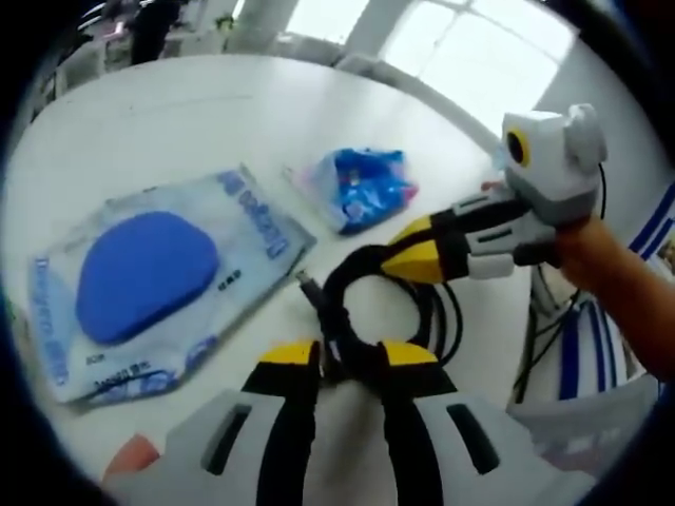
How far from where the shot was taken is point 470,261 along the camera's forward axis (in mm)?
128

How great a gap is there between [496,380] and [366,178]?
0.248m

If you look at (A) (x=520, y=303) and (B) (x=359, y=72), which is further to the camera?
(B) (x=359, y=72)

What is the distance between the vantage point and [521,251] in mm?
113

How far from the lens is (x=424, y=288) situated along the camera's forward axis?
0.178 meters

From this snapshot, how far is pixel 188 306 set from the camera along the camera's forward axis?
99mm

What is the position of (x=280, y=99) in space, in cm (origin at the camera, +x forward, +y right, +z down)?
(33.4, -12.3, -27.3)

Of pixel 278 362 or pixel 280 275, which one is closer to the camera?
pixel 278 362

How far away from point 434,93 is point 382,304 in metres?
2.496

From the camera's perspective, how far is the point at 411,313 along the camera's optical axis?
0.167m

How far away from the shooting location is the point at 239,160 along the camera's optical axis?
0.628 ft

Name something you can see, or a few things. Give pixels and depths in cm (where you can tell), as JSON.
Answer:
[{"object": "striped cloth", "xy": [580, 357]}, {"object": "white table", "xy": [158, 116]}, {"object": "coiled black cable", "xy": [364, 274]}, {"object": "blue oval lid", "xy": [148, 278]}, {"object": "blue plastic packet", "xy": [364, 189], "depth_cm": 21.2}]

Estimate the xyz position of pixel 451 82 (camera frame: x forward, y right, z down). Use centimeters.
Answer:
(162.4, 107.2, -167.8)

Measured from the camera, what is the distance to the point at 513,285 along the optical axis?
275 mm

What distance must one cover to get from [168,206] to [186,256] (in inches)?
1.83

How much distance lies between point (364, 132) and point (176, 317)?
39.1 cm

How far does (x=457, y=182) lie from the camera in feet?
1.382

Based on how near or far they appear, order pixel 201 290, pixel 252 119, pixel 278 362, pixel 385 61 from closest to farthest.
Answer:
pixel 278 362, pixel 201 290, pixel 252 119, pixel 385 61
